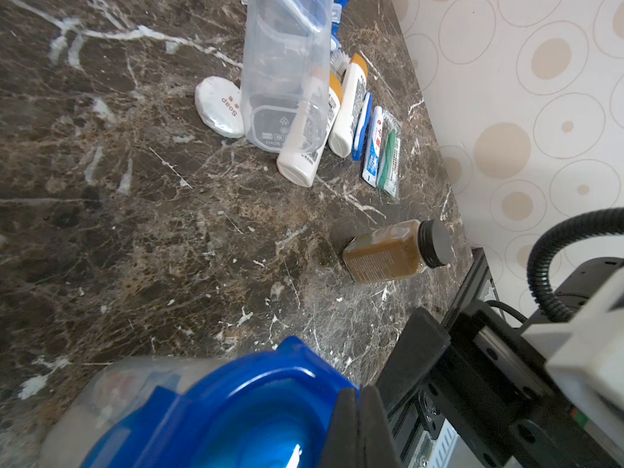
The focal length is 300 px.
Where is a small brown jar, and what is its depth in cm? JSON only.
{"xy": [394, 252], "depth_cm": 28.4}
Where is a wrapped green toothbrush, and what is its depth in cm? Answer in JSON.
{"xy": [389, 161], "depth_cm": 40.7}
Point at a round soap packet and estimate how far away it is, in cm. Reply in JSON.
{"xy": [217, 106], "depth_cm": 23.2}
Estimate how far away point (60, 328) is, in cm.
15.4
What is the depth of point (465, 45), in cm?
56.9
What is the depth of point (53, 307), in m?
0.154
